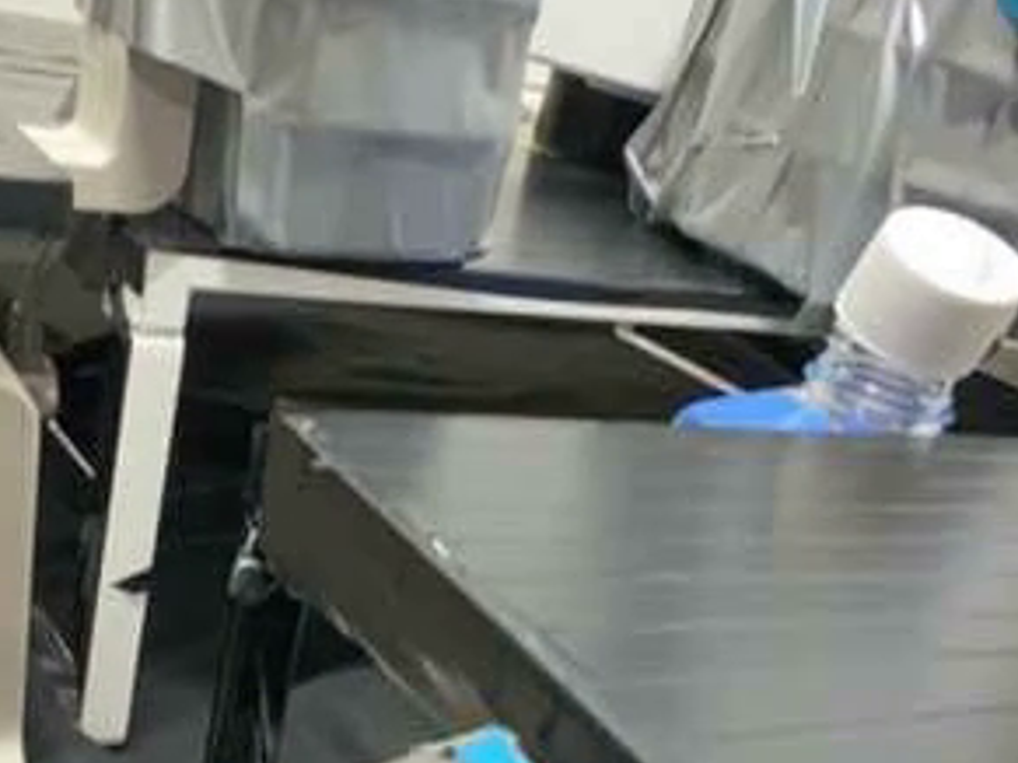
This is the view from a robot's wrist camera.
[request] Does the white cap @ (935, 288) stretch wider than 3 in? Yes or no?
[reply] No
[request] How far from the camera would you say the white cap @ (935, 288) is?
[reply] 36.5 cm
